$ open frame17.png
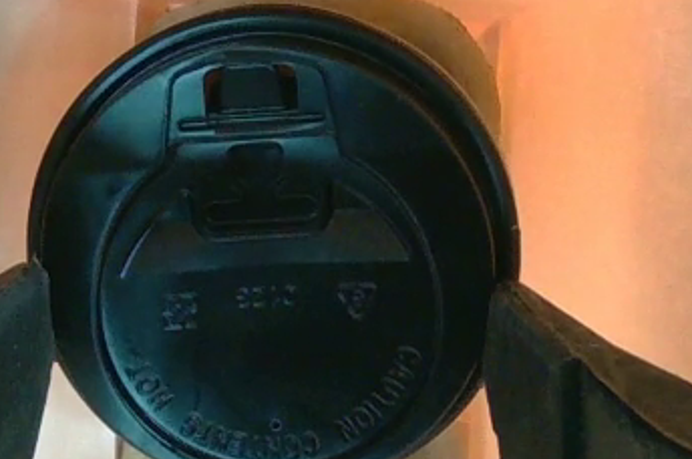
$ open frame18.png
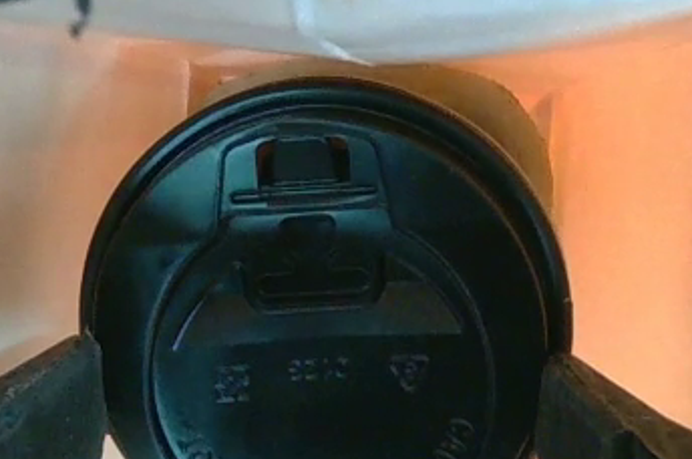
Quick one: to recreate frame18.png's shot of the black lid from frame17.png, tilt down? no
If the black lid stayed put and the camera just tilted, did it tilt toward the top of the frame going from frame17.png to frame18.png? yes
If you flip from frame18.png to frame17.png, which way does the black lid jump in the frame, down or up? up
